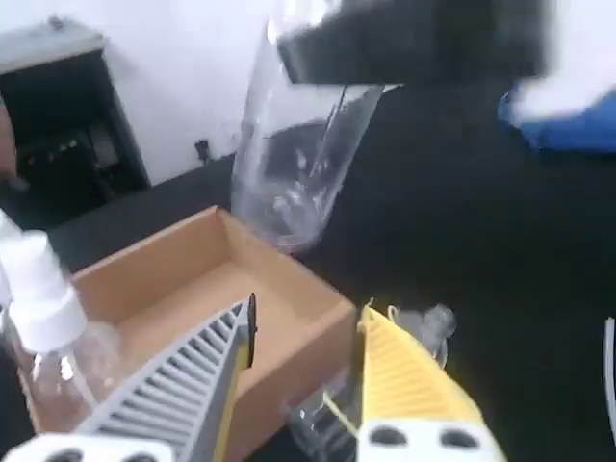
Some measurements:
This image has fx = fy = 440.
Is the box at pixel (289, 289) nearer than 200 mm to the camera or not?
Nope.

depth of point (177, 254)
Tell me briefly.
About 321 mm from the camera.

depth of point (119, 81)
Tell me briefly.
That's 1516 mm.

